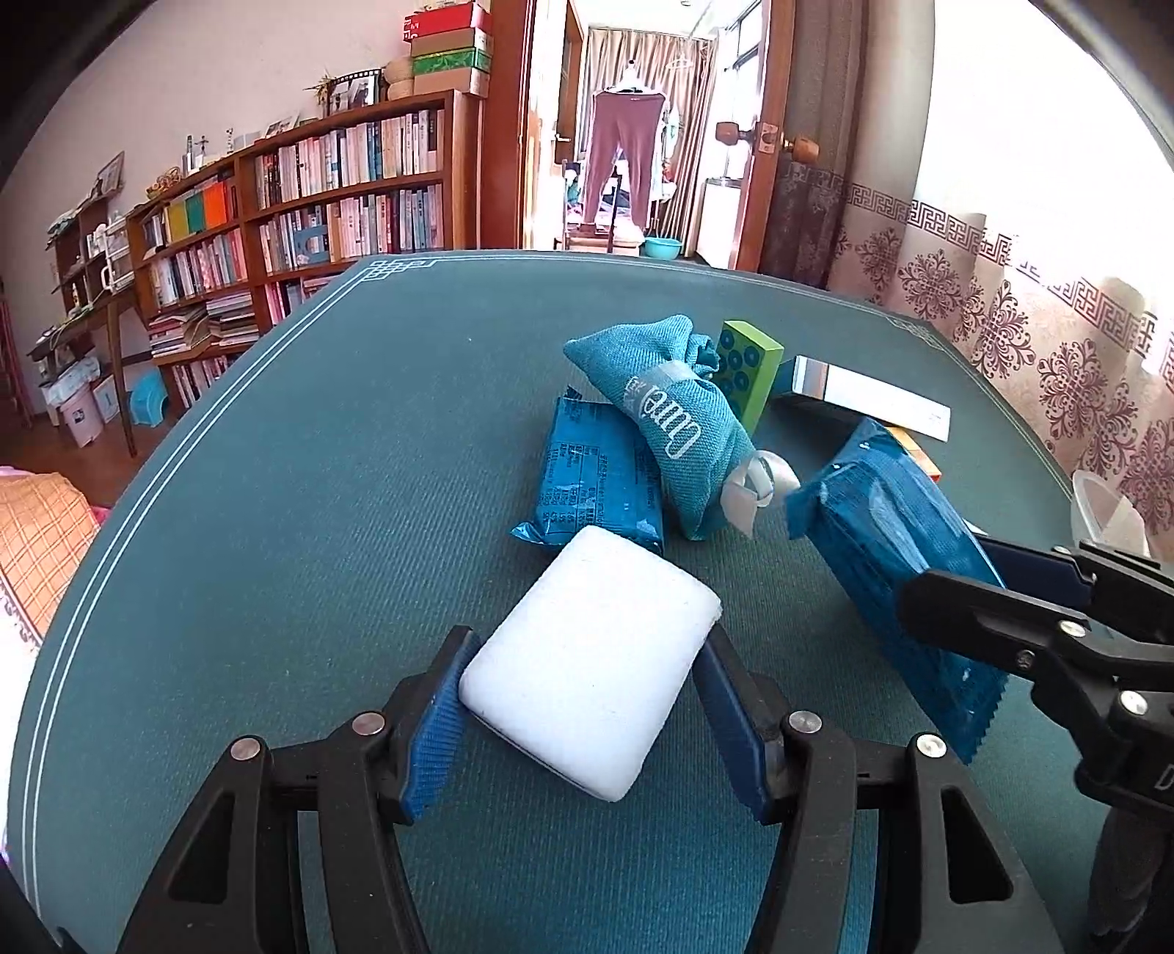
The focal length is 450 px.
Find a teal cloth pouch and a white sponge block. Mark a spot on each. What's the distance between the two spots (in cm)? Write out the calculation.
Teal cloth pouch: at (676, 410), depth ≈ 15.8 cm
White sponge block: at (591, 652), depth ≈ 9.9 cm
Difference in the image plane ≈ 7.5 cm
Depth difference = 15.8 - 9.9 = 5.9 cm
Distance = √(difference in the image plane² + depth difference²) = √(7.5² + 5.9²) = 9.5 cm
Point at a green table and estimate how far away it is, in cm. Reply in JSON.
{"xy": [293, 514], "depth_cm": 17.2}
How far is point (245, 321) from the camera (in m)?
1.213
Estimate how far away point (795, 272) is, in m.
0.861
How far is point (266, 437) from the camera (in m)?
0.208
